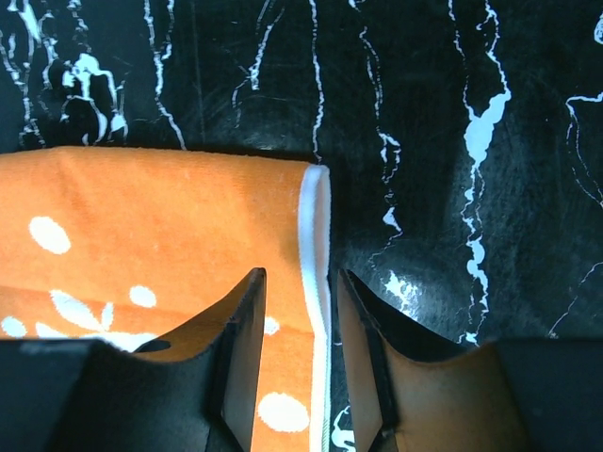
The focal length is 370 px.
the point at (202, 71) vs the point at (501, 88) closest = the point at (501, 88)
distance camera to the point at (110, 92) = 18.6cm
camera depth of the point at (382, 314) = 9.6cm
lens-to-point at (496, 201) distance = 15.7cm
